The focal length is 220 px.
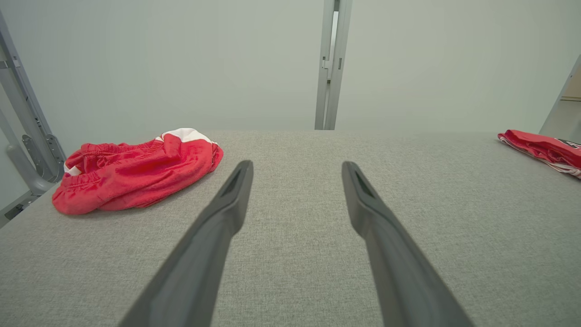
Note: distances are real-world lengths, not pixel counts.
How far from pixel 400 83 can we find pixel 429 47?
0.462 ft

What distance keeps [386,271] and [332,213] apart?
0.217m

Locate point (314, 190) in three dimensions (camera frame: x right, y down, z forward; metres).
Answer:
(0.035, 0.048, 0.310)

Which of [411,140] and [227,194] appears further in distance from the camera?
[411,140]

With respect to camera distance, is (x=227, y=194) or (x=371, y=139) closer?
(x=227, y=194)

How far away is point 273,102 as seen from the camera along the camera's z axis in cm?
79.7

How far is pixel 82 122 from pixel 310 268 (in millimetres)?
983

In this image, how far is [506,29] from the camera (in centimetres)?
71.5

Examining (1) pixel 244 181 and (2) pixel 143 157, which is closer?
(1) pixel 244 181

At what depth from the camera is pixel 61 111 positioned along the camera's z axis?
75.4 centimetres

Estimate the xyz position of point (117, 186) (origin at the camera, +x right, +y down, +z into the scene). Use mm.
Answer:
(-199, 35, 252)

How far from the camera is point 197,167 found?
1.018 feet

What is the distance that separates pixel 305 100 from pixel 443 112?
21.39 inches

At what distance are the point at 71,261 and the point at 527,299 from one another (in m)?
0.450

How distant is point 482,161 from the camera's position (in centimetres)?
39.8

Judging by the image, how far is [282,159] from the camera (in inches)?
15.03

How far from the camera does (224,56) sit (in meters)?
0.711

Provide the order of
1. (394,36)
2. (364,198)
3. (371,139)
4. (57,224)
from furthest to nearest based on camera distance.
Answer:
(394,36) > (371,139) > (57,224) > (364,198)

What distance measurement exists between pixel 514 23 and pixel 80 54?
1435 mm

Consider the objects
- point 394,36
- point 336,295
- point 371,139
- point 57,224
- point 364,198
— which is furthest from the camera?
point 394,36

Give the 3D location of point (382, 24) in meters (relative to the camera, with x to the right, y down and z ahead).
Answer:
(0.294, -0.413, 0.687)

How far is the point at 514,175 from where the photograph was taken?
1.190 feet

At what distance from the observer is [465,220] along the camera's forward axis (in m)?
0.270
